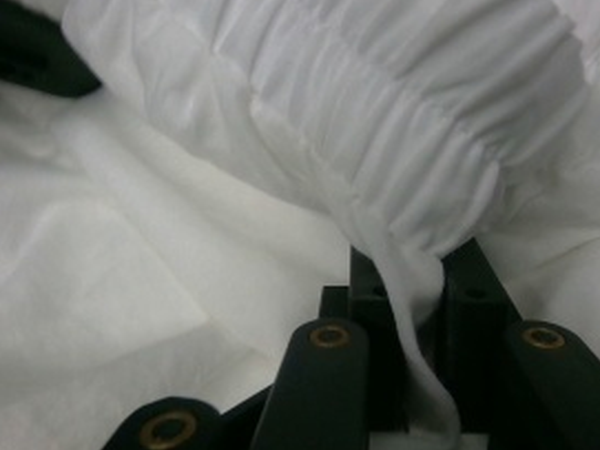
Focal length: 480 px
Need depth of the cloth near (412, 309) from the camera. roughly 8.3 cm
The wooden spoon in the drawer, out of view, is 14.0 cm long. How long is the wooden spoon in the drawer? The wooden spoon is 14.0 cm long.
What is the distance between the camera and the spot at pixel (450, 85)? roughly 8.1 cm
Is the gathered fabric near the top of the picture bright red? No, the gathered fabric is white.
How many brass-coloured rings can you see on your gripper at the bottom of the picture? There are three brass-coloured rings.
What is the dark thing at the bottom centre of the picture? Your gripper
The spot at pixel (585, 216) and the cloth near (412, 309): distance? roughly 6.0 cm
